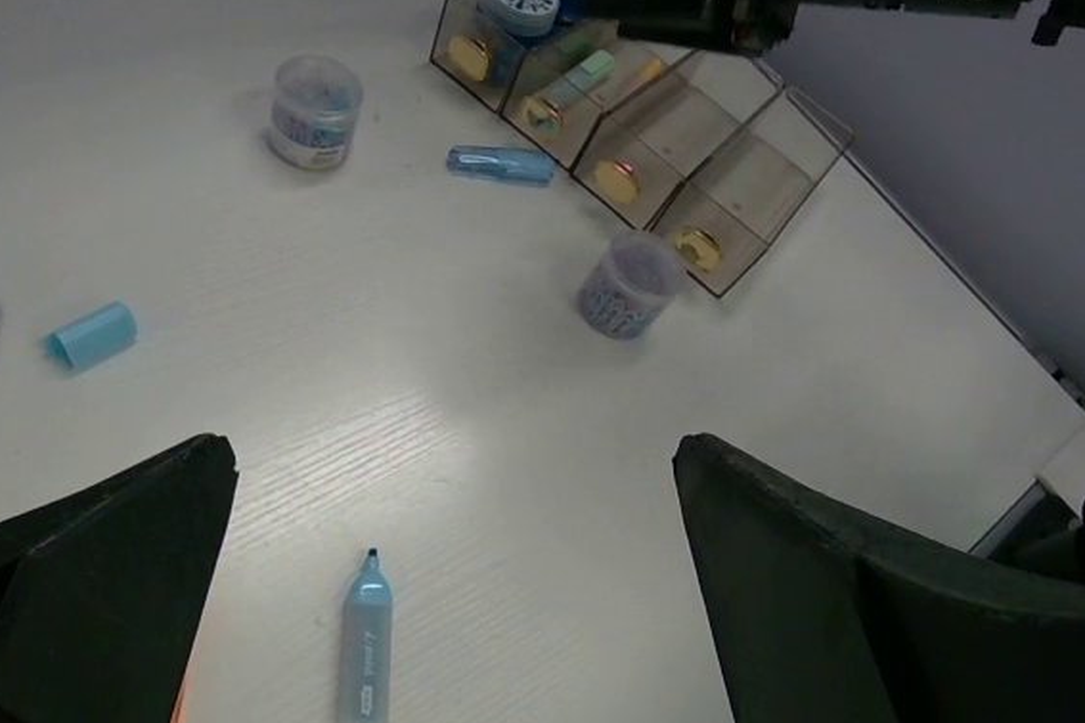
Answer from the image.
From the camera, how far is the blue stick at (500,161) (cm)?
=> ~57.2 centimeters.
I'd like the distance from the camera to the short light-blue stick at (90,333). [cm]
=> ~39.4 centimeters.
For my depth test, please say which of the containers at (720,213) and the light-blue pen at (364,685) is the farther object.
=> The containers.
